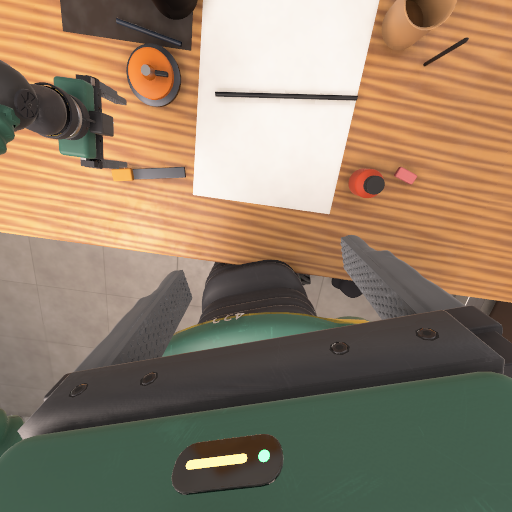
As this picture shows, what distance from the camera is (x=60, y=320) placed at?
1.775 m

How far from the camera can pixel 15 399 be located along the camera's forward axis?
203.7cm

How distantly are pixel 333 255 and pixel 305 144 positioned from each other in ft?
0.982

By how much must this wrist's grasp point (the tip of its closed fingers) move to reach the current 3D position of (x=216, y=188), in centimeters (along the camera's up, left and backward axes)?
(18.2, 10.6, -48.7)

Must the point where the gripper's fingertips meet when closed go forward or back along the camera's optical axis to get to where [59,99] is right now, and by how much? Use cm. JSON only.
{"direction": "forward", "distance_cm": 15.5}

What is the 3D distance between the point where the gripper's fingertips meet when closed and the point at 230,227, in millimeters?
536

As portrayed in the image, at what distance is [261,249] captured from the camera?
0.728 m

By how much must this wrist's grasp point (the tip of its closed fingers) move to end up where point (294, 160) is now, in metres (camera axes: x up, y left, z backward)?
(0.244, -0.090, -0.459)

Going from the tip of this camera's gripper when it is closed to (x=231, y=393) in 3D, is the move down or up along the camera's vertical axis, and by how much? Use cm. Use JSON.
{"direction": "down", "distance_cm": 2.2}

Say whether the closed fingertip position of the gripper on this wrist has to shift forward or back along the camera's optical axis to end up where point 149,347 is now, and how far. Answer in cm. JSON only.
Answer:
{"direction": "back", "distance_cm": 6.0}

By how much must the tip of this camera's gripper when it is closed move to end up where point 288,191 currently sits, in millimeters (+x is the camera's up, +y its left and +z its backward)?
(174, -78, -484)

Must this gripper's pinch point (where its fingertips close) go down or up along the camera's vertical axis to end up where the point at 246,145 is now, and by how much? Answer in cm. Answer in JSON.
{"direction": "up", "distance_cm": 27.7}

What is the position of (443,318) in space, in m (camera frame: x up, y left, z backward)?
(-0.016, -0.047, -0.066)

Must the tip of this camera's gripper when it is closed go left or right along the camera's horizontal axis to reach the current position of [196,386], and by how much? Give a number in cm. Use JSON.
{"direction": "left", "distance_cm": 1.9}

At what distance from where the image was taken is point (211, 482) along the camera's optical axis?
0.042m

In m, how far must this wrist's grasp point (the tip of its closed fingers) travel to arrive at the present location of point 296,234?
0.540

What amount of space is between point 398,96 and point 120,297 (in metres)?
1.749

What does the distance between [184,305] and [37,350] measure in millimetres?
2354

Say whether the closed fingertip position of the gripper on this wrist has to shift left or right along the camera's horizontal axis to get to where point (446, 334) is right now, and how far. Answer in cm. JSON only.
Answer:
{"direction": "right", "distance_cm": 4.0}

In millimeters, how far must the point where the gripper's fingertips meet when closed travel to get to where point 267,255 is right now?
549
